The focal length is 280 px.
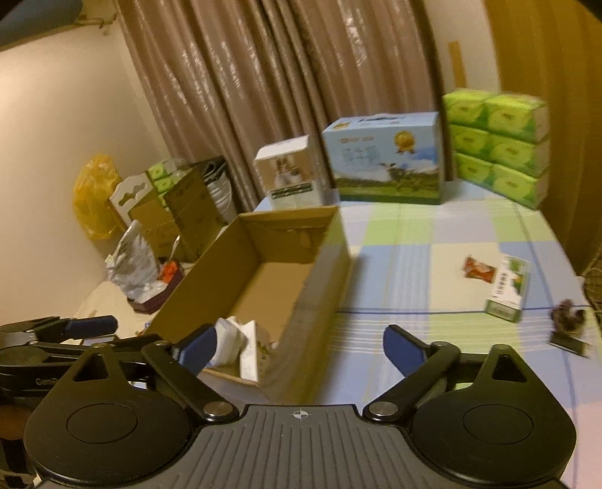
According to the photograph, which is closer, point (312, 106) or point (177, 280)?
point (177, 280)

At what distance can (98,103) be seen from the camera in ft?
4.228

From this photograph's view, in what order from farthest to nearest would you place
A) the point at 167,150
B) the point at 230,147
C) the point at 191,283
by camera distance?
1. the point at 167,150
2. the point at 230,147
3. the point at 191,283

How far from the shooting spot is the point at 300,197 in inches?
28.15

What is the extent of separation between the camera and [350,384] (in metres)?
0.354

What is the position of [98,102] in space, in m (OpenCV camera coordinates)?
(-1.327, -1.045, 1.285)

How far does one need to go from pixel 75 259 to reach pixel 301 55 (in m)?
1.714

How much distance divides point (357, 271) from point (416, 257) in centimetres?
11.9

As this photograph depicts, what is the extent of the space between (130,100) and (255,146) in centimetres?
105.4

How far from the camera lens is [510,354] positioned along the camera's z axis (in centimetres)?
6.9

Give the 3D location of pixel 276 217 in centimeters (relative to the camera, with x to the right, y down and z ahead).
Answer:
(-4.3, -8.1, 53.4)

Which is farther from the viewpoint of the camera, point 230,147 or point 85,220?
point 230,147

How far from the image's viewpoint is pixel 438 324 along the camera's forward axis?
38.3 centimetres

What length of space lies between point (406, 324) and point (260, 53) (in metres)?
1.556

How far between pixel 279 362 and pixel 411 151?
20.68 inches

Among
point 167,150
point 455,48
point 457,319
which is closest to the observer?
point 457,319

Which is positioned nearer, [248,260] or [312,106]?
[248,260]

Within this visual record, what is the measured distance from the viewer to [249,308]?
0.529 metres

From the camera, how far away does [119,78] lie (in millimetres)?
1390

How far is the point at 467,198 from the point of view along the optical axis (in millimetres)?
602

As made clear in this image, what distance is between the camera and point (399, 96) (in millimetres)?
1255

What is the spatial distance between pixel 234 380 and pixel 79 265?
1.637 meters

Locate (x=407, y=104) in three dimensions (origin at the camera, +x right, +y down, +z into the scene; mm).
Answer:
(583, -839, 1271)
